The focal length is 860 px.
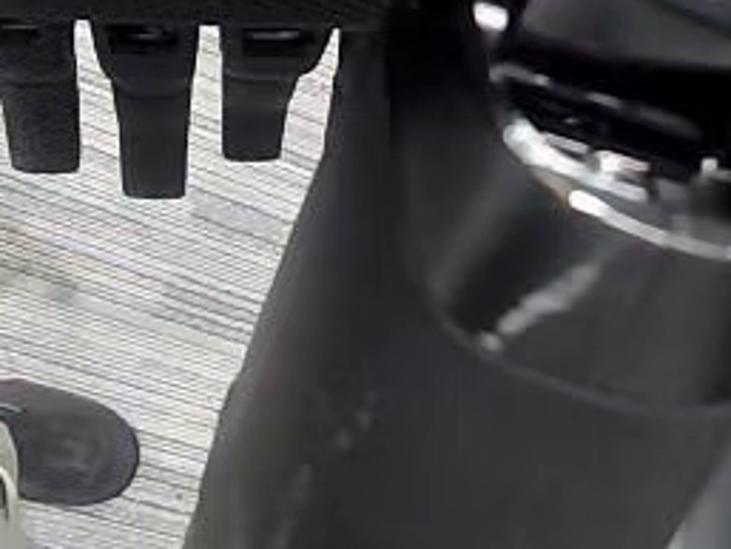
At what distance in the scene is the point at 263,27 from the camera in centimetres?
8.2

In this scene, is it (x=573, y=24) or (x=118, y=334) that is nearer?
(x=573, y=24)

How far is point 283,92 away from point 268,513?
0.080 meters

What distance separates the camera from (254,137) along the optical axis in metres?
0.170

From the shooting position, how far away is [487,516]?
2.80 inches

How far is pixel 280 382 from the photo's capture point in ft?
0.248

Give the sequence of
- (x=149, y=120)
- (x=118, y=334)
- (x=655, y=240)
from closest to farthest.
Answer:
(x=655, y=240), (x=149, y=120), (x=118, y=334)

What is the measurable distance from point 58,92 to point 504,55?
0.085 m

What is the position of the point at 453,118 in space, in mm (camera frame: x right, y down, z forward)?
(6, -11, 61)

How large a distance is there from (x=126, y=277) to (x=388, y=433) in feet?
1.590

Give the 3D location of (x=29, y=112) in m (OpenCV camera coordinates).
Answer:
(-0.053, -0.025, 0.129)

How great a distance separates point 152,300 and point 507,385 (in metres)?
0.493

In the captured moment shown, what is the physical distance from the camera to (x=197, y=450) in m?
0.550

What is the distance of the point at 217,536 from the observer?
0.086 meters

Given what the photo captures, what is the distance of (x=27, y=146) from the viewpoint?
0.142 meters

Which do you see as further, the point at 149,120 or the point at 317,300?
the point at 149,120

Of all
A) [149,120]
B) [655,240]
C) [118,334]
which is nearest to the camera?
[655,240]

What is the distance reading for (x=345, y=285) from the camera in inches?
2.71

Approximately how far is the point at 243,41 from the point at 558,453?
2.75 inches

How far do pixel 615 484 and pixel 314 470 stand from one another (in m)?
0.023

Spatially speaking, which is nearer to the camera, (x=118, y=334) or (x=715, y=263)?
(x=715, y=263)

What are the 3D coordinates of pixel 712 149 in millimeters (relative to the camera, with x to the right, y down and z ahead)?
(25, -9, 66)

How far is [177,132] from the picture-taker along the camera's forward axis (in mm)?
151
